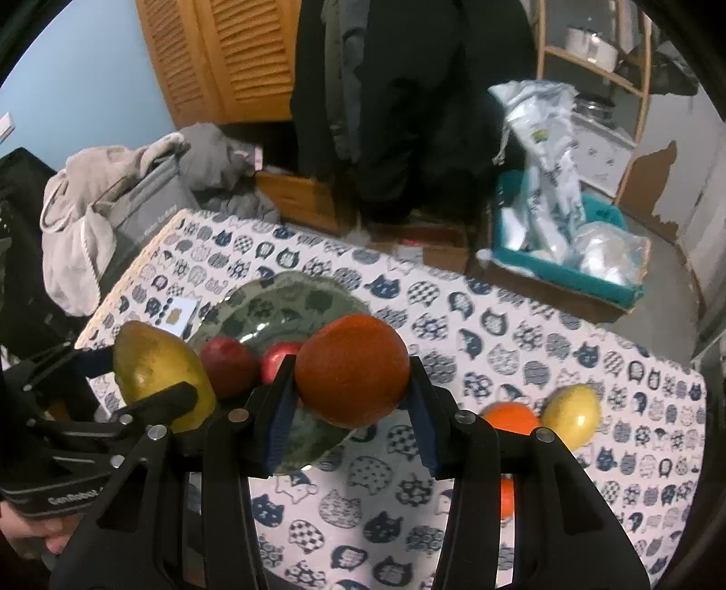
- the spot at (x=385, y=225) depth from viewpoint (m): 0.798
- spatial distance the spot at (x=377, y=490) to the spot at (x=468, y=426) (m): 0.203
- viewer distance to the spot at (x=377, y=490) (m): 0.213
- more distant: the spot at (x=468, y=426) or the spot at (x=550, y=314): spot at (x=550, y=314)
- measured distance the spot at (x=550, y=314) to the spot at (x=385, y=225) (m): 0.573
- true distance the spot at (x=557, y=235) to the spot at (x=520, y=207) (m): 0.094
